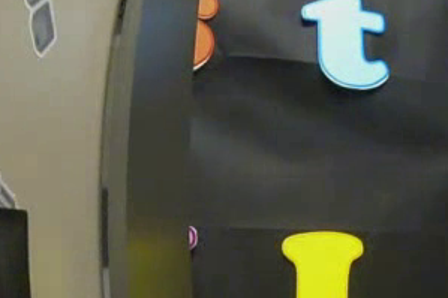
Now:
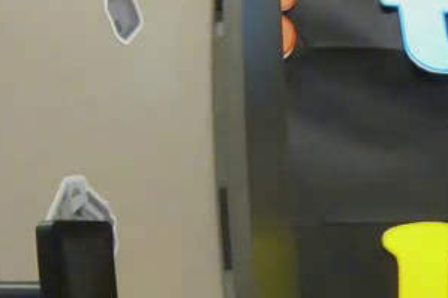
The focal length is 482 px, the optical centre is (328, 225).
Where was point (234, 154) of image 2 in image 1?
[117, 159]
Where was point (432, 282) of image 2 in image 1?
[329, 290]
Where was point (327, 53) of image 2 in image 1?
[243, 62]
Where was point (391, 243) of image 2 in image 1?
[291, 250]
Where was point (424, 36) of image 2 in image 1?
[340, 51]
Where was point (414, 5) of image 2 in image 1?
[333, 20]
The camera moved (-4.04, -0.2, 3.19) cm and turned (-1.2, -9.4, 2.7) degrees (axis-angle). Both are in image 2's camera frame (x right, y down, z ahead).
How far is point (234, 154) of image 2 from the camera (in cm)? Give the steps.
Match in image 1: (117, 159)
Lens distortion: too large to triangulate
Estimated depth ~ 32.8 cm
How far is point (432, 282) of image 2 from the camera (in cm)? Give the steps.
Match in image 1: (329, 290)
Lens distortion: too large to triangulate
Estimated depth ~ 95.3 cm
